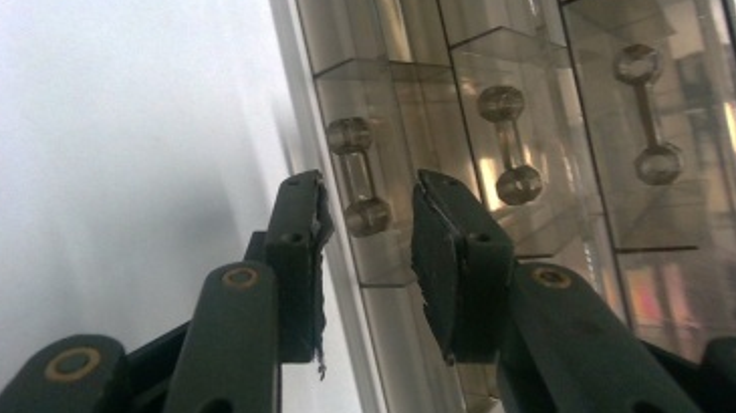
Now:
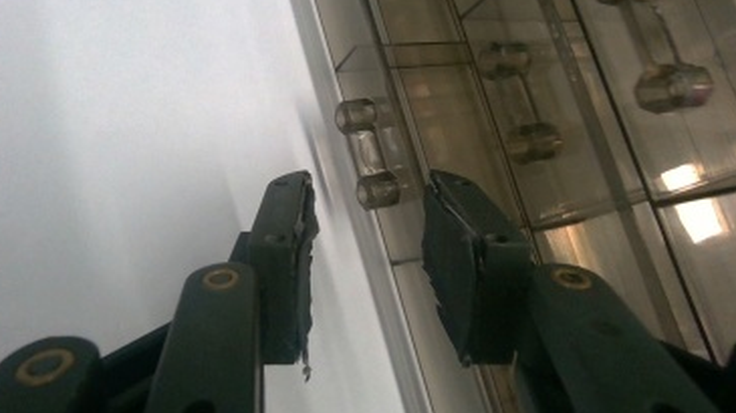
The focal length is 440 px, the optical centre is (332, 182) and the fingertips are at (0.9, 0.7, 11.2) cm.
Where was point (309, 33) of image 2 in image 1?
[285, 28]
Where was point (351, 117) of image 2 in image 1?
[350, 138]
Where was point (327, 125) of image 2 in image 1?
[303, 137]
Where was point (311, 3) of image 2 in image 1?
out of view
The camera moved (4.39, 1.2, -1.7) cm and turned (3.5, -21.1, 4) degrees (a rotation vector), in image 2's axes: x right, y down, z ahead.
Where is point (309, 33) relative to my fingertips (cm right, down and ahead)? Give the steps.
Same point in image 1: (285, 28)
Lens distortion: small
Without the rotation = (285, 28) rotated by (-3.5, 21.1, -4) degrees = (439, 52)
Shift in x = 439 - 309 = 130 px
Pixels from centre = 439 - 332 = 107 px
Depth = (focal length * move right - pixels from centre * move ahead) / shift = (440 * 4.39 - 107 * (-1.7)) / 130 = (1931.6 - (-181.9)) / 130 = 2113.5 / 130 = 16.3 cm
Right of the camera = (x - centre x) * depth / focal length = (309 - 332) * 16.3 / 440 = -0.9 cm
Down from the camera = (y - centre y) * depth / focal length = (33 - 182) * 16.3 / 440 = -5.5 cm
Offset = (right, down, depth) - fingertips = (-0.9, -5.5, 16.3) - (0.9, 0.7, 11.2) = (-1.8, -6.2, 5.1) cm
Between the fingers? no
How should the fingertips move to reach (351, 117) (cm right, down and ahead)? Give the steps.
Same point in image 1: (350, 138)
Lens distortion: small
Without the rotation = (350, 138) rotated by (-3.5, 21.1, -4) degrees = (520, 155)
Shift in x = 520 - 351 = 169 px
Pixels from centre = 520 - 332 = 188 px
Depth = (focal length * move right - pixels from centre * move ahead) / shift = (440 * 4.39 - 188 * (-1.7)) / 169 = (1931.6 - (-319.6)) / 169 = 2251.2 / 169 = 13.3 cm
Right of the camera = (x - centre x) * depth / focal length = (351 - 332) * 13.3 / 440 = 0.6 cm
Down from the camera = (y - centre y) * depth / focal length = (117 - 182) * 13.3 / 440 = -2.0 cm
Offset = (right, down, depth) - fingertips = (0.6, -2.0, 13.3) - (0.9, 0.7, 11.2) = (-0.3, -2.7, 2.1) cm
Between the fingers? no
